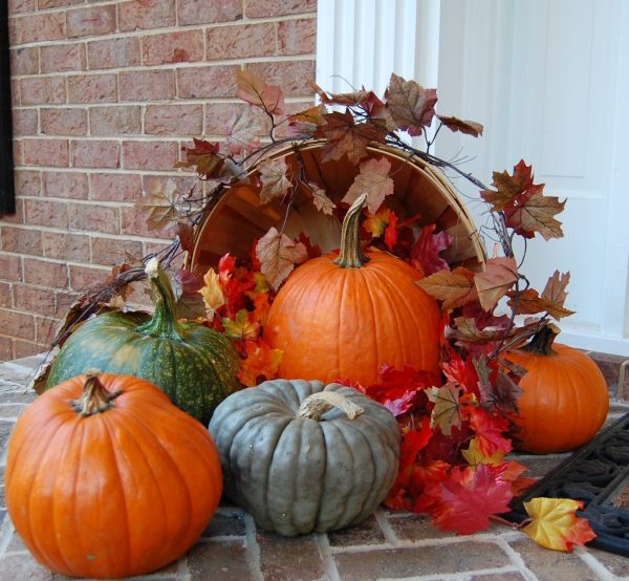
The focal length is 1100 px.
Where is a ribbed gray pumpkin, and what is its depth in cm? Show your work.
Pixel: (306, 453)
Opposite edges: (214, 440), (396, 468)
Size in the image = sqrt((396 - 214)^2 + (468 - 440)^2) = 184 px
True size: about 23.8 cm
Distance = focal length * true size / size in the image = 1100 * 23.8 / 184 = 142.3 cm
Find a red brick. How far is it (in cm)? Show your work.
Pixel: (241, 41)
Opposite edges: (207, 45), (276, 38)
Size in the image = sqrt((276 - 207)^2 + (45 - 38)^2) = 69 px
True size: about 14.2 cm
Distance = focal length * true size / size in the image = 1100 * 14.2 / 69 = 226.4 cm
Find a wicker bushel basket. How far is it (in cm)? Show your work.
Pixel: (325, 229)
Opposite edges: (199, 224), (459, 199)
Size in the image = sqrt((459 - 199)^2 + (224 - 199)^2) = 261 px
True size: about 43.3 cm
Distance = focal length * true size / size in the image = 1100 * 43.3 / 261 = 182.5 cm
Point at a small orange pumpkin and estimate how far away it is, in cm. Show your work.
Pixel: (110, 478)
Opposite edges: (7, 466), (221, 491)
Size in the image = sqrt((221 - 7)^2 + (491 - 466)^2) = 215 px
True size: about 25.8 cm
Distance = focal length * true size / size in the image = 1100 * 25.8 / 215 = 132.0 cm
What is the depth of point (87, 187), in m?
2.65
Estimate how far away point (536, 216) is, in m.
1.60
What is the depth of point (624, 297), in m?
2.05
